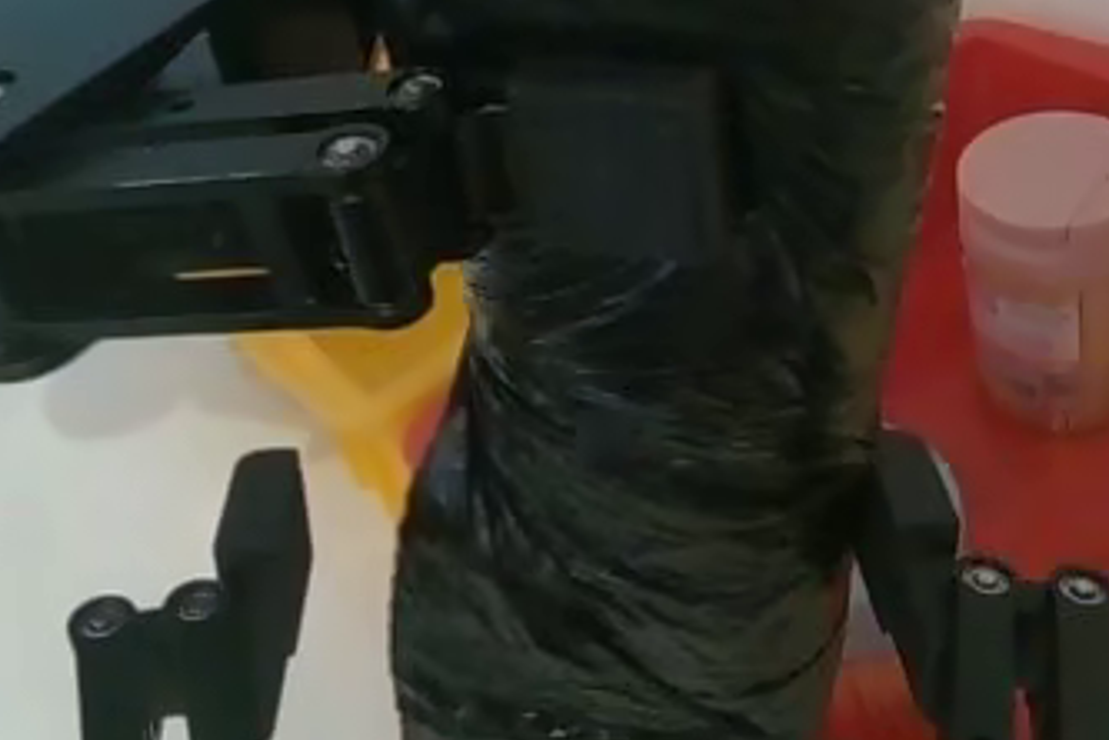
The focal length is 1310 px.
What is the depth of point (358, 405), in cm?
35.6
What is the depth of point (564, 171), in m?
0.12
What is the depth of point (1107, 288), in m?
0.34
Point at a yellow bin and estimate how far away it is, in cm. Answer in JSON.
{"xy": [341, 388], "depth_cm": 36.2}
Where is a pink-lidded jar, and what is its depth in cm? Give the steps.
Pixel: (1060, 188)
Opposite edges: (1057, 115), (1057, 431)
Size in pixels = 431 − 115 = 316 px
Real size ≈ 8.9 cm
Depth = focal length × real size / size in pixels = 1310 × 8.9 / 316 = 36.9 cm
